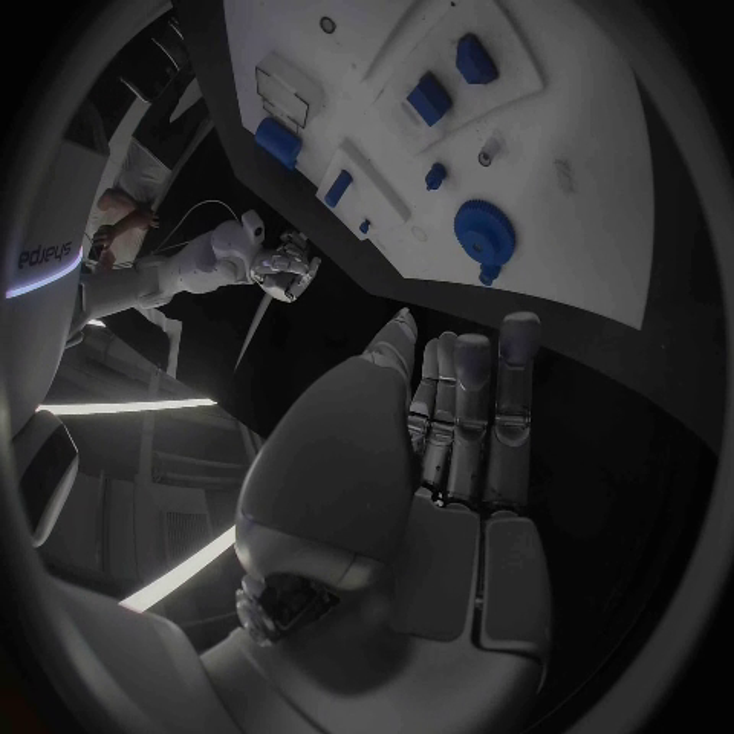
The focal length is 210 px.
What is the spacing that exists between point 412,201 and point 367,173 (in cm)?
5.6

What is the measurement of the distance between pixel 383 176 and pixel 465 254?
0.121m

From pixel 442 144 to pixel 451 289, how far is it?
256mm

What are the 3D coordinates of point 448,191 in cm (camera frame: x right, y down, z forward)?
(7.3, -13.0, 15.9)

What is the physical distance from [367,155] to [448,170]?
93 millimetres

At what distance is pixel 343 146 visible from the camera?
6.79 inches

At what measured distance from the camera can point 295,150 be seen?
206 mm

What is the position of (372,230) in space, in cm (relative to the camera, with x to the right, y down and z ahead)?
(0.3, -17.2, 29.9)

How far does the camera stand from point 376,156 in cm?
17.4

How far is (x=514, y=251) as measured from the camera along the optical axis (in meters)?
0.158

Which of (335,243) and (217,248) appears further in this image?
(335,243)

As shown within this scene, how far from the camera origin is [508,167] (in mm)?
99

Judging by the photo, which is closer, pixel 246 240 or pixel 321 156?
pixel 321 156

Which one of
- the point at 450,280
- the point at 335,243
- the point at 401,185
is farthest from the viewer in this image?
the point at 335,243

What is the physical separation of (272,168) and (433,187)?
412 mm

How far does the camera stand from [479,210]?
5.54 inches

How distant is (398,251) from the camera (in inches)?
13.76

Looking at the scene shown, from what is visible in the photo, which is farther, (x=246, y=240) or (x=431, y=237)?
(x=246, y=240)

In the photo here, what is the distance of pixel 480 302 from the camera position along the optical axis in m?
0.307

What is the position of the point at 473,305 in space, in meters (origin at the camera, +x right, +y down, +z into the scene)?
(0.180, -0.088, 0.333)

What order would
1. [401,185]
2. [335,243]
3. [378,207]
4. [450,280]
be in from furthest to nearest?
[335,243] > [450,280] > [378,207] > [401,185]

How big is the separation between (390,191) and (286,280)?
0.250m

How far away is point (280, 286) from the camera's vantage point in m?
0.372
